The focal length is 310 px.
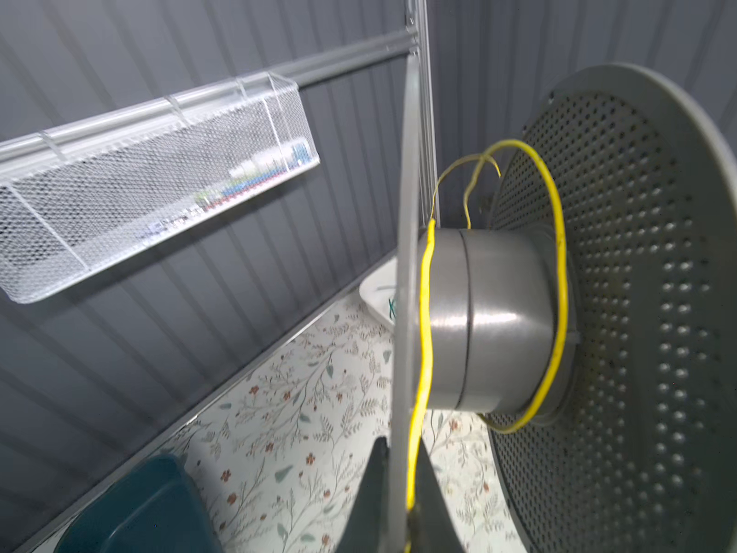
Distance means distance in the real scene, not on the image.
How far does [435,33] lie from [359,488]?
831mm

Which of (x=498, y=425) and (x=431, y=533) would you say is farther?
(x=498, y=425)

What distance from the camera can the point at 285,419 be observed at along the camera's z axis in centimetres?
58.8

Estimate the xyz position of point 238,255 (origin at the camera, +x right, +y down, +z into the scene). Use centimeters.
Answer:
(-24.7, -3.7, 62.8)

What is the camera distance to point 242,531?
473mm

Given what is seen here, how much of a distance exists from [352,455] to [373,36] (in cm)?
74.8

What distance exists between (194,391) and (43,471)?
216 mm

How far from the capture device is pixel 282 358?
69.4 cm

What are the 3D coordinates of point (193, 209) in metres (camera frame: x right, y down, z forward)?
(-0.224, -0.081, 0.427)

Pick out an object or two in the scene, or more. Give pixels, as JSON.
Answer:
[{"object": "yellow cable", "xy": [425, 334]}, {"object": "hub", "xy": [494, 320]}, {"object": "spool", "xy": [648, 311]}]

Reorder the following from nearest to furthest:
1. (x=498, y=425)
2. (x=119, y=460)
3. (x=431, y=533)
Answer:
1. (x=431, y=533)
2. (x=498, y=425)
3. (x=119, y=460)

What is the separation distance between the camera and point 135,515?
0.52 meters

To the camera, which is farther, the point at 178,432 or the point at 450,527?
the point at 178,432

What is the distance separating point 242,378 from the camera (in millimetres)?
678

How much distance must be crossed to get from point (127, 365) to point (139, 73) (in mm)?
425

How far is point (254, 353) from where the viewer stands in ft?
2.40

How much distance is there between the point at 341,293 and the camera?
0.82 meters

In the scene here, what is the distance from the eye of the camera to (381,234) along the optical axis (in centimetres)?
87.3
